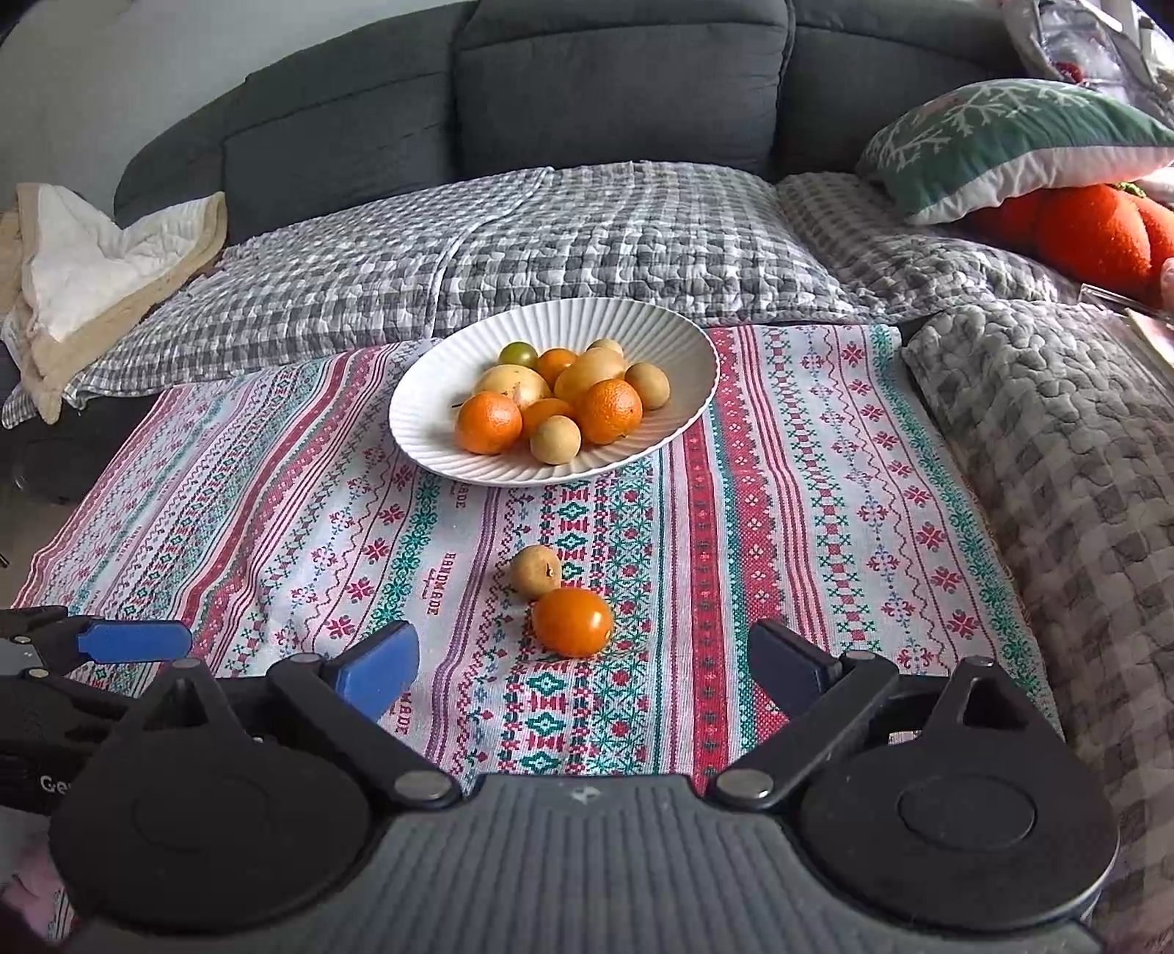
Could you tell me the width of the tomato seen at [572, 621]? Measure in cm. 3.6cm
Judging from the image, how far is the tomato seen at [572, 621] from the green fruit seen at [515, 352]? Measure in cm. 21.0cm
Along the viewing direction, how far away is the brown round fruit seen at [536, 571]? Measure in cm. 25.2cm
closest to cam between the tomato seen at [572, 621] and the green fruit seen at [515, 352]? the tomato
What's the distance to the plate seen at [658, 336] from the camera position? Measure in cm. 36.8cm
